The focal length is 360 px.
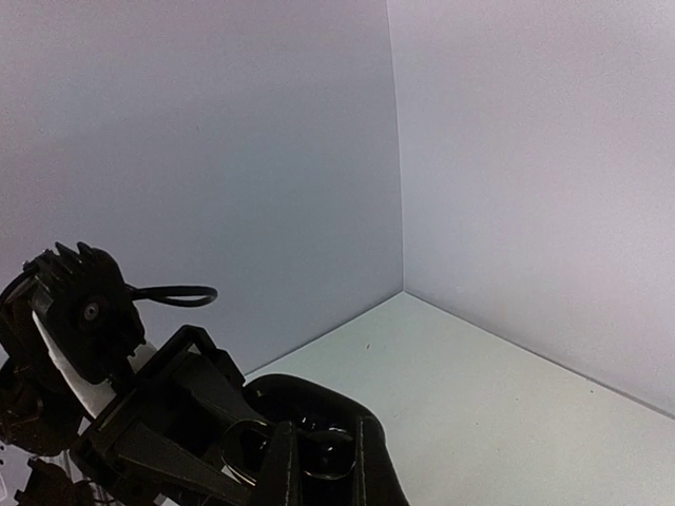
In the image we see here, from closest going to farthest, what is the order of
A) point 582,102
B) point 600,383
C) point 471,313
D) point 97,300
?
point 97,300 → point 582,102 → point 600,383 → point 471,313

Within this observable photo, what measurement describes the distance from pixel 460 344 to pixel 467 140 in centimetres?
38.4

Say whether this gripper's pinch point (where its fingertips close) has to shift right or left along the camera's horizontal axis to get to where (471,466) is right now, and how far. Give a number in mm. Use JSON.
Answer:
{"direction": "right", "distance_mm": 197}

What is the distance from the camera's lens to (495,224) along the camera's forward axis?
0.612 metres

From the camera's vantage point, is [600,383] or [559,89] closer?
[559,89]

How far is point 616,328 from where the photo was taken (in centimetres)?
46.3

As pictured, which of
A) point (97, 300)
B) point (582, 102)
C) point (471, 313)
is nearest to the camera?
point (97, 300)

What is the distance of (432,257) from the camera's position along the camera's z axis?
0.763 meters

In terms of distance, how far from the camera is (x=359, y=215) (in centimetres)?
71.3

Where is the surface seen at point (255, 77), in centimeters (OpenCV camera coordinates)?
(-11.4, -26.9, 50.1)

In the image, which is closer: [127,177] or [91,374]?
[91,374]

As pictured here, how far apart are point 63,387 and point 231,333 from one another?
16.62 inches

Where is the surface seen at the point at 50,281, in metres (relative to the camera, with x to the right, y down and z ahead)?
(-0.094, 0.009, 0.097)

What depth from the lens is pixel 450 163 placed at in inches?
25.38

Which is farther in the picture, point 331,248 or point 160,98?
point 331,248

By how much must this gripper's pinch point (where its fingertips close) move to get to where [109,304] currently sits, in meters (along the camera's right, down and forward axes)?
(-0.083, -0.033, 0.026)

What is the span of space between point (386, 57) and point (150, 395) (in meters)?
0.702

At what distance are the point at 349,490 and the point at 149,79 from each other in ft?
1.653

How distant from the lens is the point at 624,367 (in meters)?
0.462

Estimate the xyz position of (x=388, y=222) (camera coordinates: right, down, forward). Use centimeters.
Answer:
(12.6, -6.6, 77.4)

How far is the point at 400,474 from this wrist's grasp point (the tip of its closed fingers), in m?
0.426

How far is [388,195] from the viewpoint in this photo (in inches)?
29.57

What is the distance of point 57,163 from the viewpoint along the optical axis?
36.2cm

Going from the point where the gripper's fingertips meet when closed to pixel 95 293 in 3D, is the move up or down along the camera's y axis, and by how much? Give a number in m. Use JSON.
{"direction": "up", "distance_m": 0.038}

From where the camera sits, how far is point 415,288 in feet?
2.753

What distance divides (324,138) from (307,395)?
554mm

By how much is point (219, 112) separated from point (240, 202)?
0.144m
